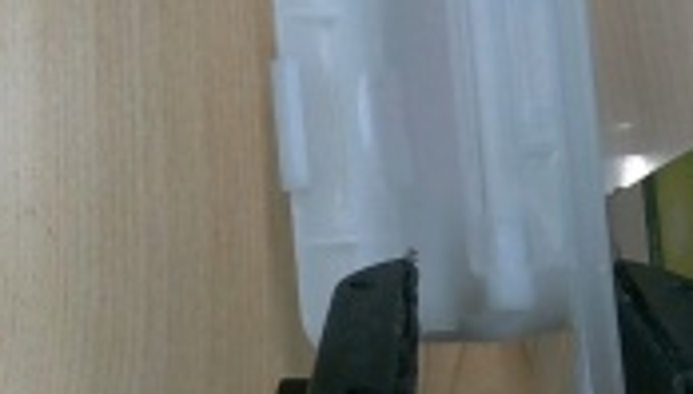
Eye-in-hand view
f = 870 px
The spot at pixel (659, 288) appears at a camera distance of 8.7cm.
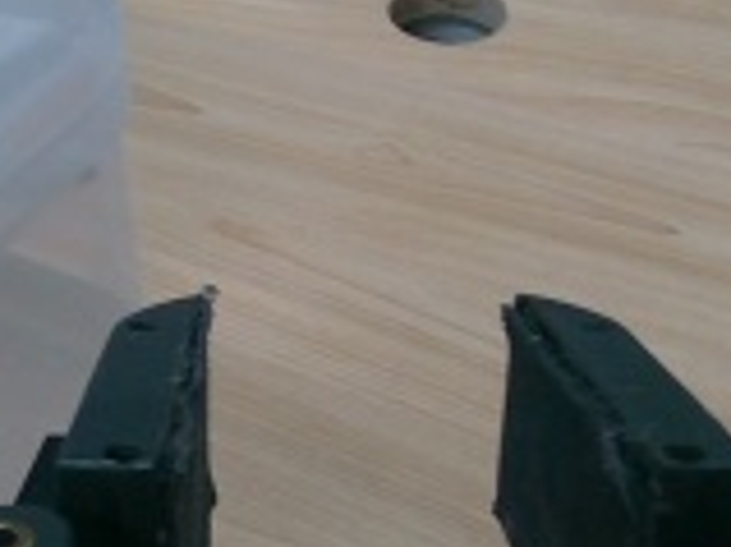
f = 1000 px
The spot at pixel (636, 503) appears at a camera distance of 7.5cm.
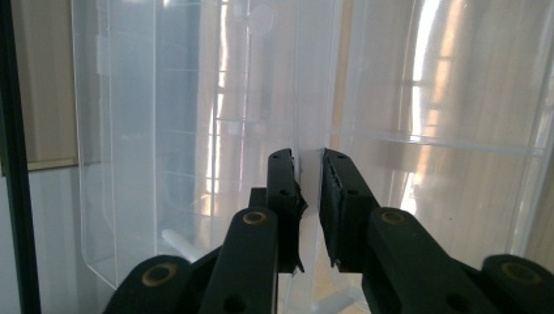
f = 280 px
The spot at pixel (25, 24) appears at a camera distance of 97.6cm.
